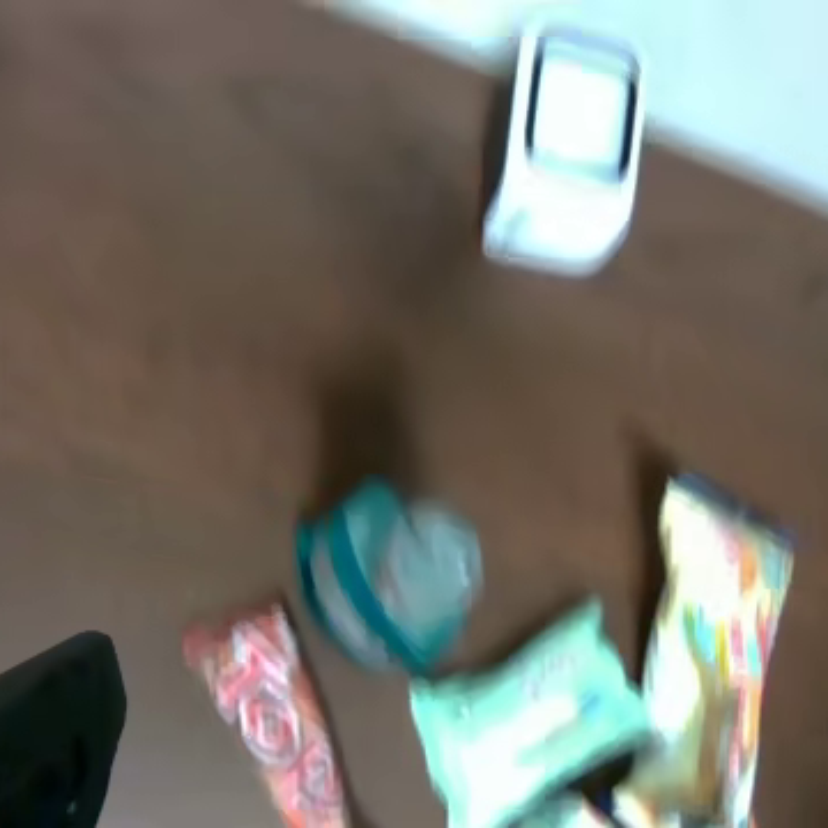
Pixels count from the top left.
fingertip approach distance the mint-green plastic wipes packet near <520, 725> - 20.4 centimetres
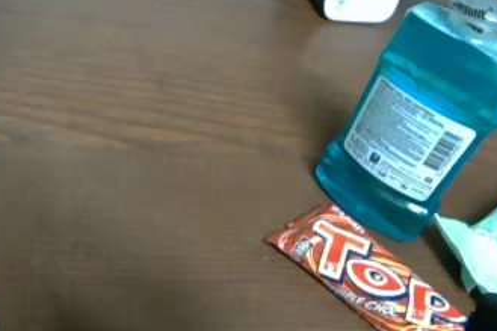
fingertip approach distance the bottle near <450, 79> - 15.8 centimetres
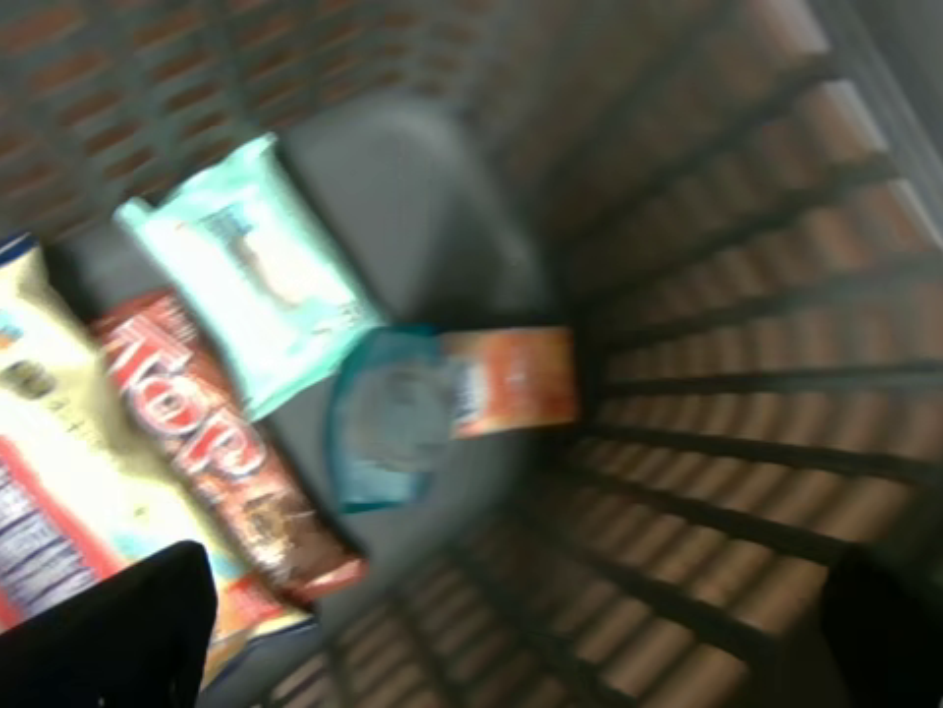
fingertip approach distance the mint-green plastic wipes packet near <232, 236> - 22.8 centimetres
